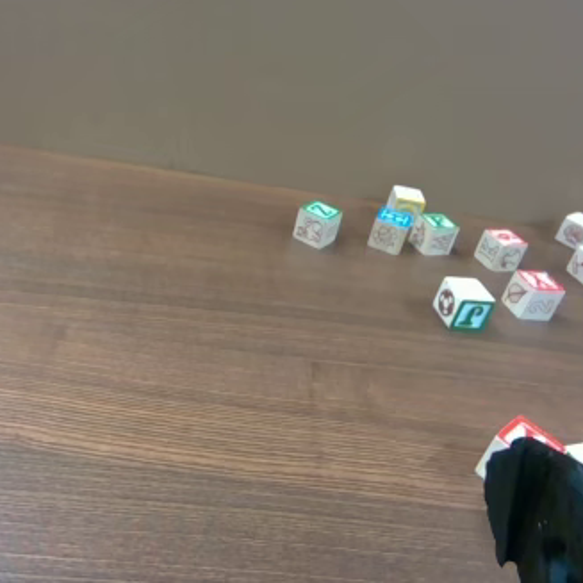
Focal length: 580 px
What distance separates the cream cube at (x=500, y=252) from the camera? The cream cube at (x=500, y=252) sits about 53.4 cm away.
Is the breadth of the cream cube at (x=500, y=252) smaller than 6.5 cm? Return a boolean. true
